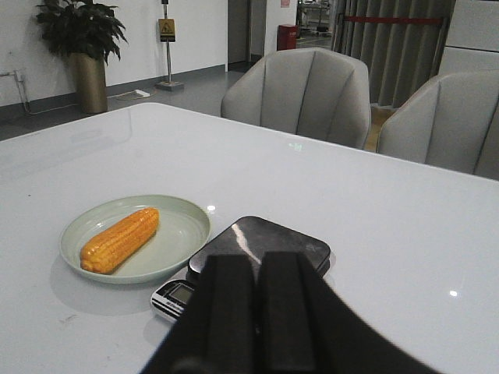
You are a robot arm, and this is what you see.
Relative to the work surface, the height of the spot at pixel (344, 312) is two hundred sixty-four millimetres.
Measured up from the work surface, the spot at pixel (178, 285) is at twenty-three millimetres.
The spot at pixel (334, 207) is zero millimetres above the work surface.
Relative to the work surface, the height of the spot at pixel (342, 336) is two hundred sixty-six millimetres.
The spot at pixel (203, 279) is two hundred fifty-nine millimetres above the work surface.
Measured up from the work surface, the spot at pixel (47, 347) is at zero millimetres.
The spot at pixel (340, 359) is two hundred sixty-eight millimetres above the work surface.
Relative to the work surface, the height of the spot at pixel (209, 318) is two hundred sixty-two millimetres.
